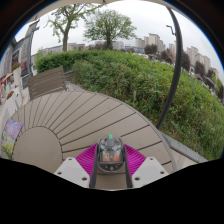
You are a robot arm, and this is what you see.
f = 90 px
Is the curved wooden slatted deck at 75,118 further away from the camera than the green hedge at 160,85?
Nope.
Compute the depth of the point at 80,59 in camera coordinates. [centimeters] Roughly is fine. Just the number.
308
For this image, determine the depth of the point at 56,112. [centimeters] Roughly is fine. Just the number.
31
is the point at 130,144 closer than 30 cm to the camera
Yep.
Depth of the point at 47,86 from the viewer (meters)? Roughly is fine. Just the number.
0.75
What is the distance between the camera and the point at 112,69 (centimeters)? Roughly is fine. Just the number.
187
